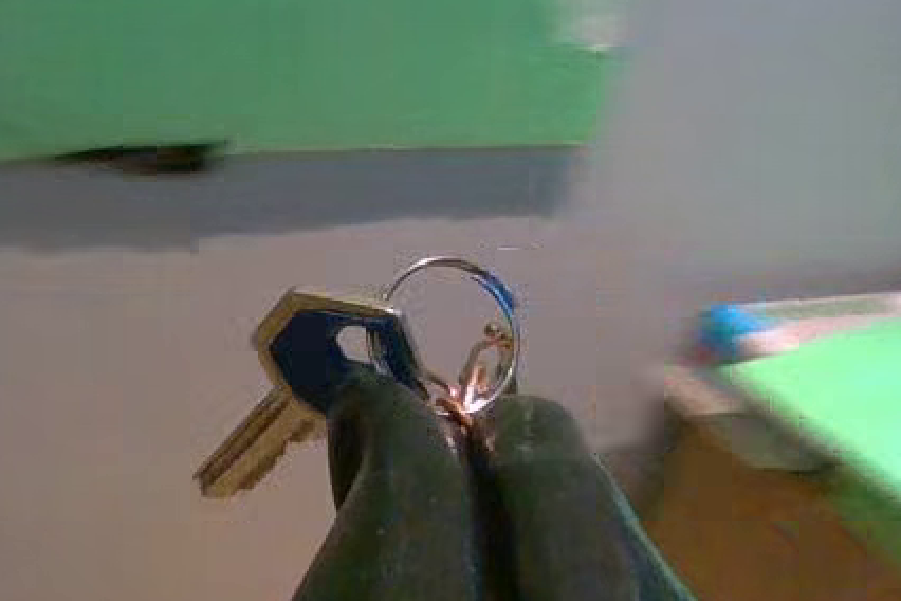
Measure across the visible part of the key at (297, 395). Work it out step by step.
True size ~ 1.6 cm
Edge pixels: (258, 329), (321, 435)
Size in pixels = sqrt((321 - 258)**2 + (435 - 329)**2) = 123 px
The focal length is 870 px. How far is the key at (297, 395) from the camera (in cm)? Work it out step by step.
Depth = focal length * true size / size in pixels = 870 * 1.6 / 123 = 11.3 cm
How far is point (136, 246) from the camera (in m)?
0.47
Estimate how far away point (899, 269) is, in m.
0.78
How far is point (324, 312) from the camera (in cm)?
10.7
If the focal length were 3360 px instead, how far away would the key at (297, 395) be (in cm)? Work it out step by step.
Depth = focal length * true size / size in pixels = 3360 * 1.6 / 123 = 43.7 cm
